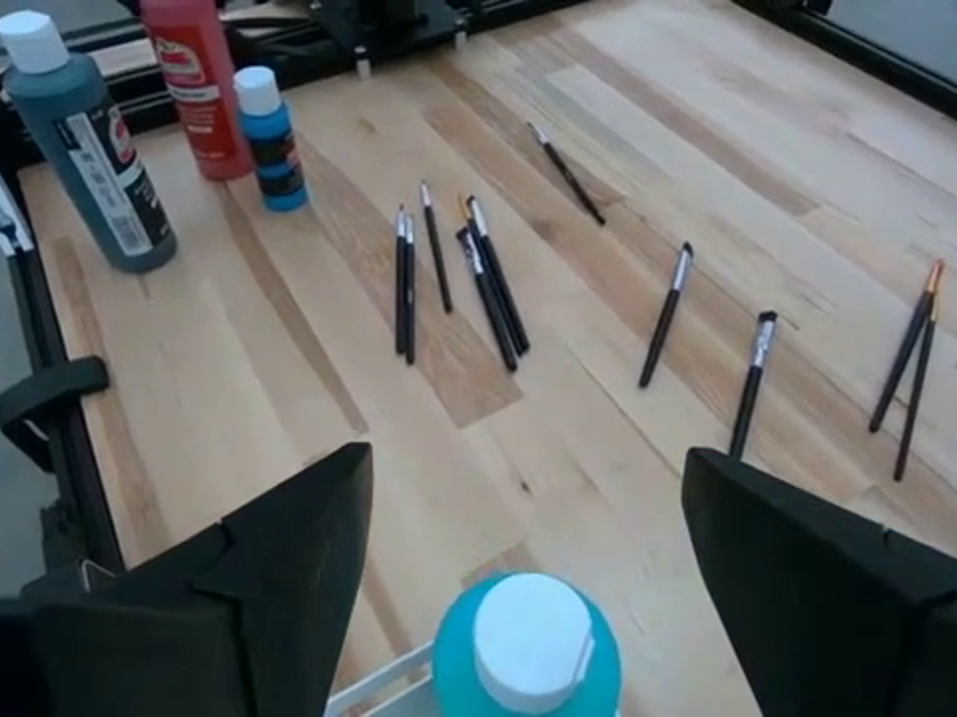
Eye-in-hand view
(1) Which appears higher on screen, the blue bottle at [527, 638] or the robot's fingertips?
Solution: The robot's fingertips are higher in the image.
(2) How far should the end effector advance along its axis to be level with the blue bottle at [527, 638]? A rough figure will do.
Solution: 2 cm or so.
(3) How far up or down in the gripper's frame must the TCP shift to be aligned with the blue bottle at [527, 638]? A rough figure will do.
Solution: Shift 5 cm down.
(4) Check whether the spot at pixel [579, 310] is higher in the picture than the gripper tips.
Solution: Yes.
